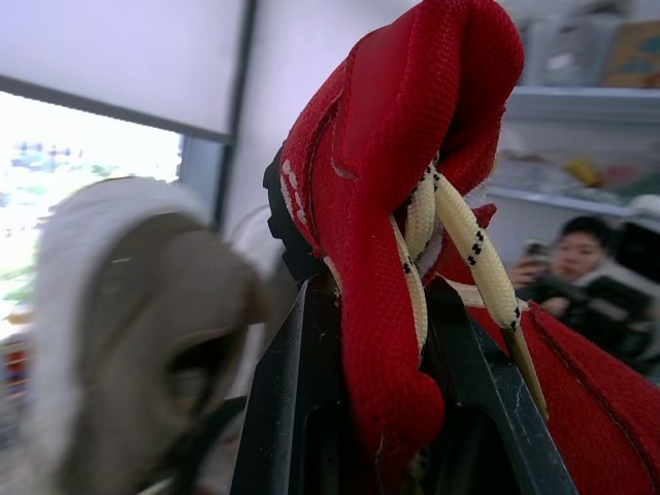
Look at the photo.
Query: Can you estimate how far the spot at (479, 53) is from the spot at (439, 137)? [metres] Digits only.
Result: 0.017
Query: Quick one: depth of the spot at (303, 187)? [metres] Digits only.
Result: 0.084
Query: Estimate the camera's range to the spot at (439, 137). [metres] Digits only.
Result: 0.064
Query: The spot at (428, 337) is how far from the camera? [metres] Digits only.
Result: 0.067
Query: Kindly provide the distance between the spot at (496, 362) and the spot at (448, 89). [metres] Digits only.
Result: 0.045
Query: How far does the camera sit from the spot at (496, 362)? [metres] Digits only.
Result: 0.068
Query: Estimate depth: the spot at (479, 53). [metres] Digits only.
Result: 0.067
Query: How far from the camera would you say the spot at (448, 89) is? [metres] Digits only.
Result: 0.062
